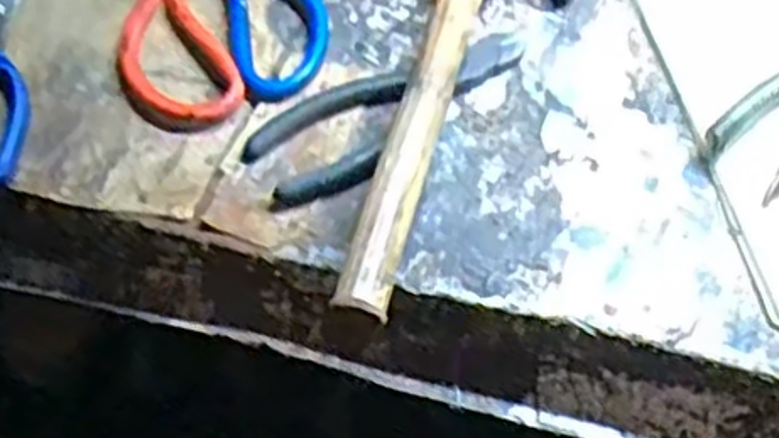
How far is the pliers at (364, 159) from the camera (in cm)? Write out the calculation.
Edges: (251, 163), (513, 33)
Physical span parallel to the image plane: about 14.9 cm
Apparent span = sqrt((513 - 251)^2 + (163 - 33)^2) = 292 px
Focal length: about 1040 px
Depth = focal length * physical span / apparent span = 1040 * 14.9 / 292 = 53.1 cm
